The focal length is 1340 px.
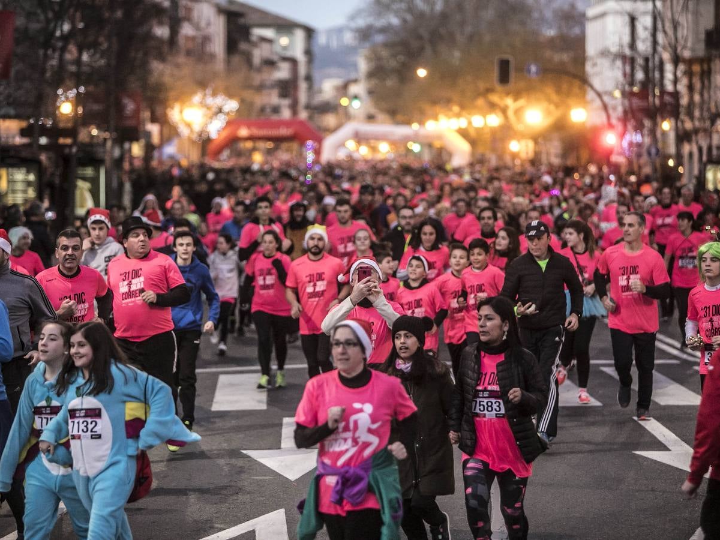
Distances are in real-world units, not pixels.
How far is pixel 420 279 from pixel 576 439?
191 centimetres

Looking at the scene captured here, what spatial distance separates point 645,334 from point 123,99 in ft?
93.7

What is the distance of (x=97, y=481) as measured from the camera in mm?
6570

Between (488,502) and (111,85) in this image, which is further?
(111,85)

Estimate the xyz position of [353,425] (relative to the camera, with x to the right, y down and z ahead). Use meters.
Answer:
(-0.03, 0.73, 6.27)

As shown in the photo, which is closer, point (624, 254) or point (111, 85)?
point (624, 254)

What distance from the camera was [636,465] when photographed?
10389mm

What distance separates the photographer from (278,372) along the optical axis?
14.5 m

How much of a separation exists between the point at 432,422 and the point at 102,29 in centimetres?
3241

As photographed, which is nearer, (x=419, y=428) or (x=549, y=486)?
(x=419, y=428)

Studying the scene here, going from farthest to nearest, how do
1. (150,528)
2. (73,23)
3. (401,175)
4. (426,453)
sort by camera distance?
(401,175)
(73,23)
(150,528)
(426,453)

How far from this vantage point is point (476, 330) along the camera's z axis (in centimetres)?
1188

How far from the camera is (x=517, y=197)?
76.4 ft

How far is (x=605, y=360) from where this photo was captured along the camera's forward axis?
16265 mm

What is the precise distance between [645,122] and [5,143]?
104 ft

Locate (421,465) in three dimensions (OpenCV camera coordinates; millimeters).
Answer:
(335, 1068, 7289)

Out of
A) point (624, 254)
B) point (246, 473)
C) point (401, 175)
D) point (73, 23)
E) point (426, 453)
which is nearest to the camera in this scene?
point (426, 453)

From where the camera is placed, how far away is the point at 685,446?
11098 mm

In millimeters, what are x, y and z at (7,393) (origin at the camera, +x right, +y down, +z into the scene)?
(-2455, 863, 9281)

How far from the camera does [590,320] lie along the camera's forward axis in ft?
44.1

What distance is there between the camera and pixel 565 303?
440 inches

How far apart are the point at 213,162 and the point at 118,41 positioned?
36.0m

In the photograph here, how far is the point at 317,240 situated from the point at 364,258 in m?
3.12
